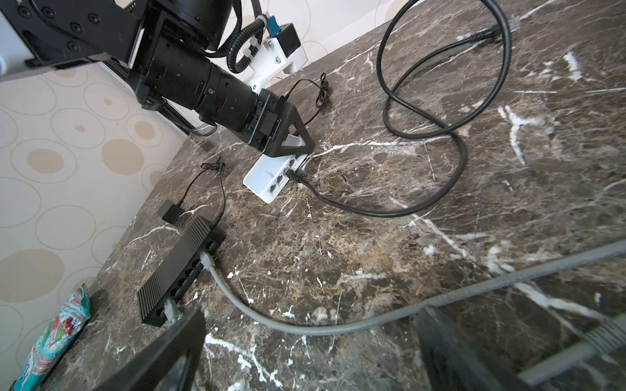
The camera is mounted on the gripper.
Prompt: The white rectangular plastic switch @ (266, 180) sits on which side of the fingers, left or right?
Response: Confirmed: left.

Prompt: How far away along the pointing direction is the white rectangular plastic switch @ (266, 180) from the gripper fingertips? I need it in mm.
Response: About 235 mm.

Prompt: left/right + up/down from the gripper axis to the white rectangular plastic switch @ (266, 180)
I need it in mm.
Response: You'd move 65 mm left and 41 mm down.

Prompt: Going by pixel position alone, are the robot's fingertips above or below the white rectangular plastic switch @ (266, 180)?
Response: The robot's fingertips appear below the white rectangular plastic switch @ (266, 180) in the image.

